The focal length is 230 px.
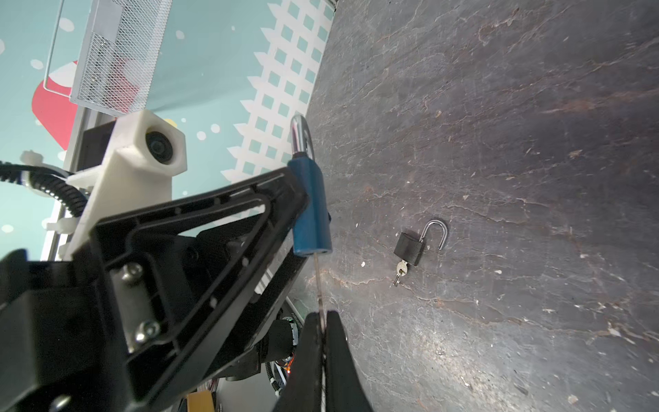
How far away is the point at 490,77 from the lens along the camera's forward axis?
25.9cm

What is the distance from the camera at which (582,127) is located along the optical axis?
192 mm

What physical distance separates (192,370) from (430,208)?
0.276m

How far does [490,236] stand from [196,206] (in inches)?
10.16

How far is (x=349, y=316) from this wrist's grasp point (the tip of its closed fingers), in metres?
0.287

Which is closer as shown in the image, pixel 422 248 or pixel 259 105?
pixel 422 248

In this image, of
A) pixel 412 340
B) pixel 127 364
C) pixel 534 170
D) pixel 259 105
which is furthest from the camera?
pixel 259 105

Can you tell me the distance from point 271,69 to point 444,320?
2.134 ft

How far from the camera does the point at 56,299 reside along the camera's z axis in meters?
0.074

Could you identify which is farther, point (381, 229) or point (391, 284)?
point (381, 229)

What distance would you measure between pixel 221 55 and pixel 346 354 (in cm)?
66.5

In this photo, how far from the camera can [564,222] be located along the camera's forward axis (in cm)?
19.0

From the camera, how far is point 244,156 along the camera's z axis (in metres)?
0.635

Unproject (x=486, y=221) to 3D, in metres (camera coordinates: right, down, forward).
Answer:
(0.166, 0.023, 0.234)

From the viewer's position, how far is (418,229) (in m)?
0.292

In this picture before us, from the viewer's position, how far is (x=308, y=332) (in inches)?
3.10

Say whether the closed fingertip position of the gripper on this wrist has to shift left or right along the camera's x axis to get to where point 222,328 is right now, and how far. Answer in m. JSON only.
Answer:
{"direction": "left", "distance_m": 0.035}

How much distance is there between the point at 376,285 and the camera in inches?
12.80

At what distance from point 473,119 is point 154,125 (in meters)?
0.305

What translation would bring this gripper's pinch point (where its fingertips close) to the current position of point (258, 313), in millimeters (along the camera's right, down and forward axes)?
(-33, 6, 25)

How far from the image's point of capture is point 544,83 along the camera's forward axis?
21.9 cm

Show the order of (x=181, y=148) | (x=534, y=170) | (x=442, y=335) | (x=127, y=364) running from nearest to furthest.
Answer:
(x=127, y=364) < (x=181, y=148) < (x=534, y=170) < (x=442, y=335)

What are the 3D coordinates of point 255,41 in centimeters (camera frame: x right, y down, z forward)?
(-17.7, -37.7, 59.5)

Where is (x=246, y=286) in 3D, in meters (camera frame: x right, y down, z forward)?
(-0.027, 0.030, 0.082)

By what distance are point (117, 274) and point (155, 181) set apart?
7.4cm

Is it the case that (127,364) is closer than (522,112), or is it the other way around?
(127,364)

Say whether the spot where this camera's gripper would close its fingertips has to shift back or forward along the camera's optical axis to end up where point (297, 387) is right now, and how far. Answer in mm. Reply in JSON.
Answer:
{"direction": "back", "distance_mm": 35}
